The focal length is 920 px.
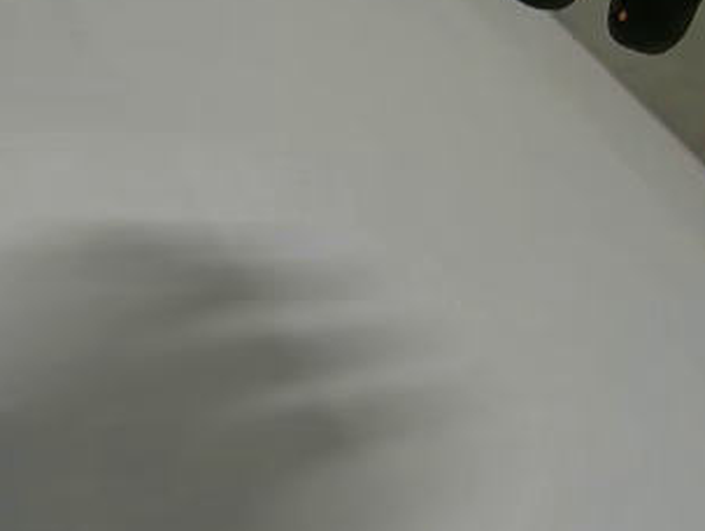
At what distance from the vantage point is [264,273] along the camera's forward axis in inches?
10.24

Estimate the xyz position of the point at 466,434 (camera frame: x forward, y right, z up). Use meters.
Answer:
(0.265, 0.032, -0.048)

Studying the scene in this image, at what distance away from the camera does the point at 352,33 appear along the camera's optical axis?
44.0cm

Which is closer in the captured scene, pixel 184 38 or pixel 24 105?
pixel 24 105

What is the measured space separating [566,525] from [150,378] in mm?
128

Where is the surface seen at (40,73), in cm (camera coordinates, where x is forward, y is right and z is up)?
(26.4, -9.3, 5.7)

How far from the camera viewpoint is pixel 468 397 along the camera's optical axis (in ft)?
0.912

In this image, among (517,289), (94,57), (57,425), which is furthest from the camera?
(517,289)

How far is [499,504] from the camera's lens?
0.251 meters

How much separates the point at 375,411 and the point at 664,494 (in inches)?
4.63

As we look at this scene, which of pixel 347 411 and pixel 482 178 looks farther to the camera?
pixel 482 178

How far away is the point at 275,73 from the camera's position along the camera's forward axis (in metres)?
0.359

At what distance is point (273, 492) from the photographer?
0.671 feet

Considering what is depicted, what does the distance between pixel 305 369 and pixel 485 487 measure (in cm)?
5.9

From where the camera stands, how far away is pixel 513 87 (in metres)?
0.539

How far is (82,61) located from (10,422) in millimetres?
145

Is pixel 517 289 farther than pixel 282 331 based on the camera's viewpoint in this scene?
Yes

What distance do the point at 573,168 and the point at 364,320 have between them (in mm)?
259

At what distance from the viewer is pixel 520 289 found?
0.350m

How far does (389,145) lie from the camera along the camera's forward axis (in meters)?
0.373

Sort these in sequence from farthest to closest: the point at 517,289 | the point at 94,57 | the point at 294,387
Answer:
the point at 517,289, the point at 94,57, the point at 294,387

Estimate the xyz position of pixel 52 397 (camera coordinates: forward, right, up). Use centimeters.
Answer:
(18.5, -6.2, -2.7)

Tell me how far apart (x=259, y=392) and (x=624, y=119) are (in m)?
0.502
